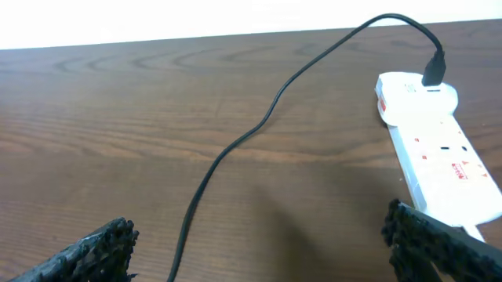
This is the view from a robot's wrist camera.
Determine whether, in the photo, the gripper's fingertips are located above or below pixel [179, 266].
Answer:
Above
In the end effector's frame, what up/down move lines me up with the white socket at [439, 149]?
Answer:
0.040 metres down
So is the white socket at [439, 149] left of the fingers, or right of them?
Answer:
Right
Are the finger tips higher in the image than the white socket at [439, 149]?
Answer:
No
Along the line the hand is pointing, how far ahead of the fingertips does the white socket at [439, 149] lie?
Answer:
0.151 metres
